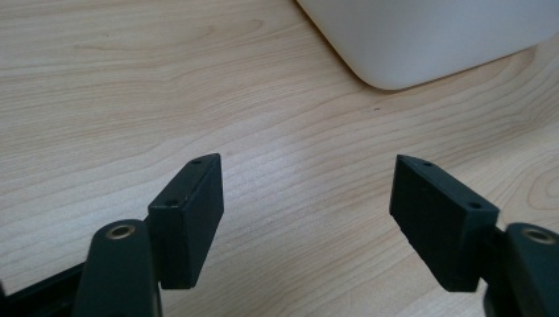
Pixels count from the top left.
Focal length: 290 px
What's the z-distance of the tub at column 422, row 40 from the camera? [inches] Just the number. 6.9
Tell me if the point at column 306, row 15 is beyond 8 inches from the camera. yes
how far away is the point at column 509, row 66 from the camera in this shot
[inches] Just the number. 10.9
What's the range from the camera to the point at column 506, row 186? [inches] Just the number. 8.0
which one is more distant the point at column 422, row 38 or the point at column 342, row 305 point at column 422, row 38
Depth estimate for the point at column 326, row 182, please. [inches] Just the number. 7.1
